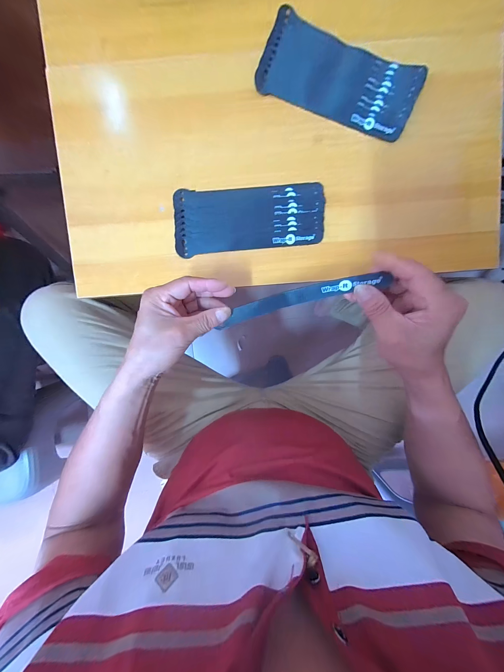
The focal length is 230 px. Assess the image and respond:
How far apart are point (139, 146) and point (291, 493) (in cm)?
46.2

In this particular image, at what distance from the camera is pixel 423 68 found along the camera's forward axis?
285 mm

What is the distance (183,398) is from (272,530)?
0.800 feet

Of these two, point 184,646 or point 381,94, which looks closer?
point 184,646

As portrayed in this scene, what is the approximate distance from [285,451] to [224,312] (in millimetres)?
191

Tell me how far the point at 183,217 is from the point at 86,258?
146 mm

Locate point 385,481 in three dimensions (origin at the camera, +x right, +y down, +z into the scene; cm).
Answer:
(41.9, 45.9, 72.8)

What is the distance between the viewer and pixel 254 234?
0.319 meters

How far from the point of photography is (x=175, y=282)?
251 millimetres

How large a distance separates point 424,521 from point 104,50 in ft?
3.219

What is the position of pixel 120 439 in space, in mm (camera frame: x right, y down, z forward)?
(-155, 123, 274)

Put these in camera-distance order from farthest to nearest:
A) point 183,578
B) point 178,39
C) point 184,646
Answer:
point 178,39, point 183,578, point 184,646

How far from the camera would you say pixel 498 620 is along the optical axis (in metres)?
0.175

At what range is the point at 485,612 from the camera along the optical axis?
0.180m

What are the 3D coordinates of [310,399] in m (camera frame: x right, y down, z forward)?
(0.109, 0.117, 0.426)

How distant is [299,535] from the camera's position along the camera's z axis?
0.707 feet

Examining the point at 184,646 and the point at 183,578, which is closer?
the point at 184,646

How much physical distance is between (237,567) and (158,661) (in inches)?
2.74

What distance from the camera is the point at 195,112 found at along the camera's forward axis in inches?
12.01

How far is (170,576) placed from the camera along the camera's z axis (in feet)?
0.615

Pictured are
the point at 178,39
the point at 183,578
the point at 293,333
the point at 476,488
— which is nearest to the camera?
the point at 183,578

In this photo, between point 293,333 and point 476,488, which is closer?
point 476,488

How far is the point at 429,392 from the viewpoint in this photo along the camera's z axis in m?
0.250
